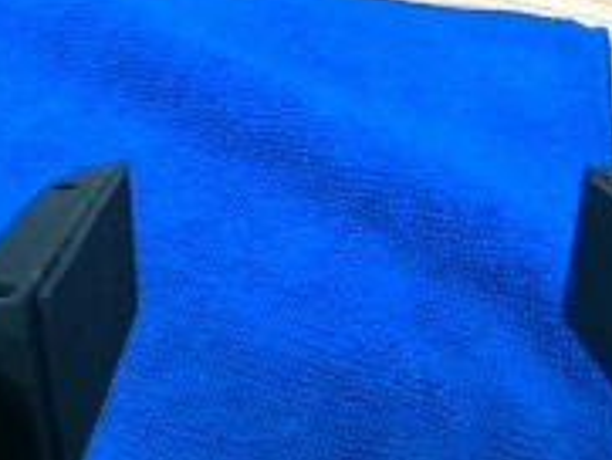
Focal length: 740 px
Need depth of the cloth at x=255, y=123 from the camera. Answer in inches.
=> 7.2 in
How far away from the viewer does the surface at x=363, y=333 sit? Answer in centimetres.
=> 15.4 cm
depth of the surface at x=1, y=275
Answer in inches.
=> 2.8 in
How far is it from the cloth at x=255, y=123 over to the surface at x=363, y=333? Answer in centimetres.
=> 6.1 cm
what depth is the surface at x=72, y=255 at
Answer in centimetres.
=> 7.7 cm
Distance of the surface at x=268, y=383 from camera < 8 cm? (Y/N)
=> N
